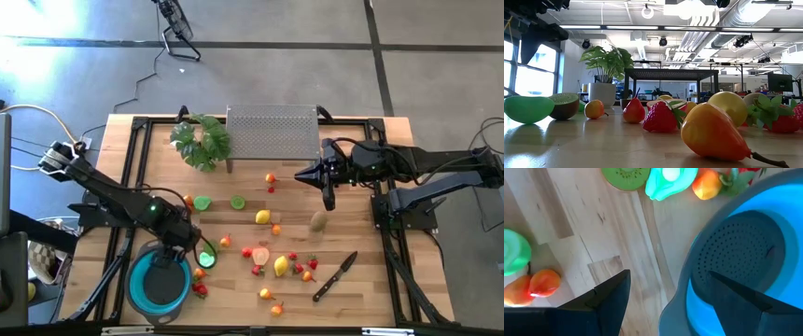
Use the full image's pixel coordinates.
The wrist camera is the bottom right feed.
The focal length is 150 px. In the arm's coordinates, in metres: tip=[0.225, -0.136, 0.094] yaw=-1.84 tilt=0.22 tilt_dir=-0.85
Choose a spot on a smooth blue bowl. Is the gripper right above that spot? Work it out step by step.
Smooth blue bowl: pixel (765, 223)
Going straight down, the gripper lands at: (653, 256)
Gap right in the image ≈ 0.144 m
Gap up in the image ≈ 0.042 m
Image right, in the arm's axes = (cos(yaw), sin(yaw)) = (cos(-1.84), sin(-1.84)) = (-0.266, -0.964)
Image up, in the arm's axes = (-sin(yaw), cos(yaw)) = (0.964, -0.266)
Move = gap right × image right + gap up × image up = 0.144 × (-0.266, -0.964) + 0.042 × (0.964, -0.266) = (0.002, -0.150) m
New position = tip + move = (0.225, -0.136) + (0.002, -0.150) = (0.227, -0.286) m
Length of the move = √(0.002² + (-0.150)²) = 0.150 m
Lined up (within 0.02 m)? 0.150 ≥ 0.02, so no
